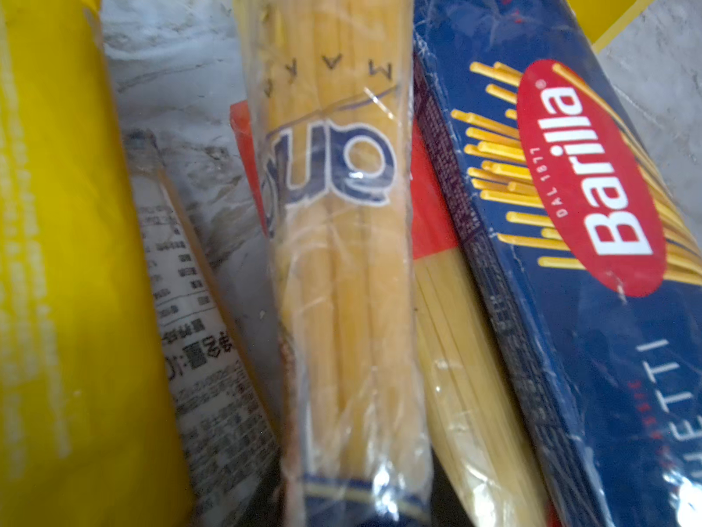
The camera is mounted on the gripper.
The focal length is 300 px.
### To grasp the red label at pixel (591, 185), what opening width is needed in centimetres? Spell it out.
four centimetres

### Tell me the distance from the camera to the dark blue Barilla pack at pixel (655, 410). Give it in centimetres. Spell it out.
nine centimetres

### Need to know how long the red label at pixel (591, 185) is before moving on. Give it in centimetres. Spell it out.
nine centimetres

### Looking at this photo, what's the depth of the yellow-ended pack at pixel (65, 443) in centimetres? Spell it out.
seven centimetres

